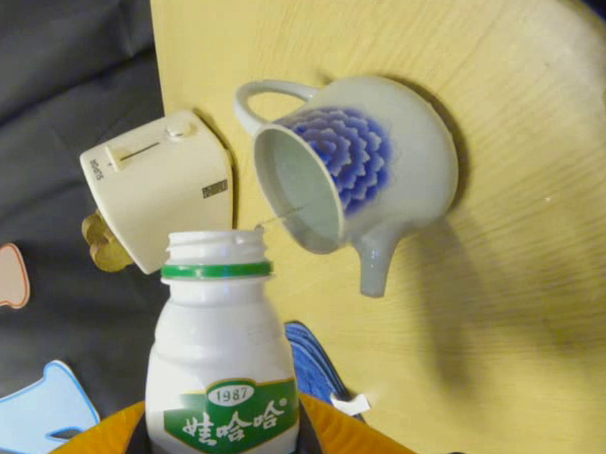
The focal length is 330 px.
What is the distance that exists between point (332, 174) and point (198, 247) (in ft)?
0.161

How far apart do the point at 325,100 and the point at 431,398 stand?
0.237 meters

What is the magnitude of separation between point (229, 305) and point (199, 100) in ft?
1.152

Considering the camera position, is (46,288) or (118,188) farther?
(46,288)

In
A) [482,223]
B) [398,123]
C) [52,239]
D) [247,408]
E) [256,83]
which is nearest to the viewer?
[247,408]

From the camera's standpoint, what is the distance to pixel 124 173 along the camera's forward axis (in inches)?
12.54

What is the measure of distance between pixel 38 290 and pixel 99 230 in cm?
25.1

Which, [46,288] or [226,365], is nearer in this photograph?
[226,365]

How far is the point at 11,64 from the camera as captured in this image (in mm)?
384

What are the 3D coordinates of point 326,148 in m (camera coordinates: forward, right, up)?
(0.101, 0.008, 0.028)

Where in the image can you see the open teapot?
(354,171)

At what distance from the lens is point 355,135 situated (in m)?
0.105

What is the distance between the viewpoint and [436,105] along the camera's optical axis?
0.121 m

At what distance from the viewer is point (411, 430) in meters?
0.240

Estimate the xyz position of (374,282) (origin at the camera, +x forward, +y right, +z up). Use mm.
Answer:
(124, 29, -24)

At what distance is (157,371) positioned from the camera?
0.300ft

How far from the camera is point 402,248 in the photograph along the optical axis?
7.68 inches

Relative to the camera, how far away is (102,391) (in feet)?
1.301
